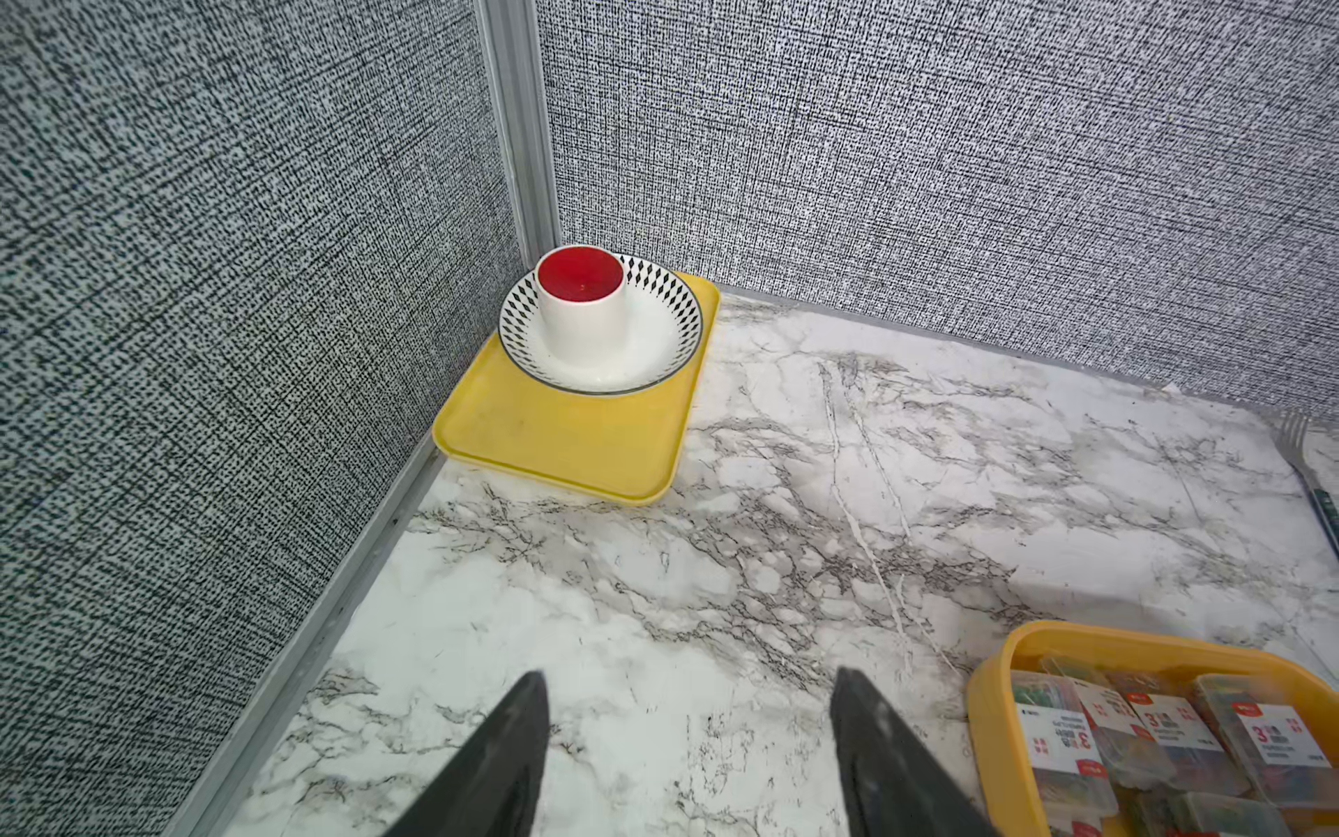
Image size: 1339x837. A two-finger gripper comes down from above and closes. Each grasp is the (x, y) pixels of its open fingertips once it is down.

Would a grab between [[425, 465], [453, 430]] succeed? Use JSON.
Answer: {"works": false, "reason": "slips"}

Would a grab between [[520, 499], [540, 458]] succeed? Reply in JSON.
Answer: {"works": true}

